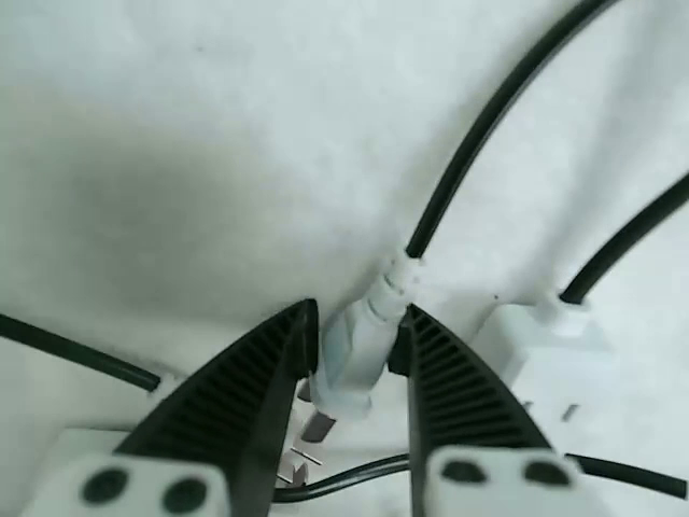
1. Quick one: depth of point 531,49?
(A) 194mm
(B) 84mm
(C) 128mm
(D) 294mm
(B) 84mm
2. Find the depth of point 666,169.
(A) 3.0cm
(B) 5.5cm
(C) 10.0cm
(C) 10.0cm
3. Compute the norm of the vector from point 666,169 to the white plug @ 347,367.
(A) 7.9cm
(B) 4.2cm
(A) 7.9cm
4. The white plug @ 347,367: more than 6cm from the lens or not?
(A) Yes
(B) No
(A) Yes
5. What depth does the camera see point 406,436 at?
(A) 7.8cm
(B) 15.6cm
(B) 15.6cm
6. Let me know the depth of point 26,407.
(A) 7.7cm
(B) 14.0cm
(B) 14.0cm
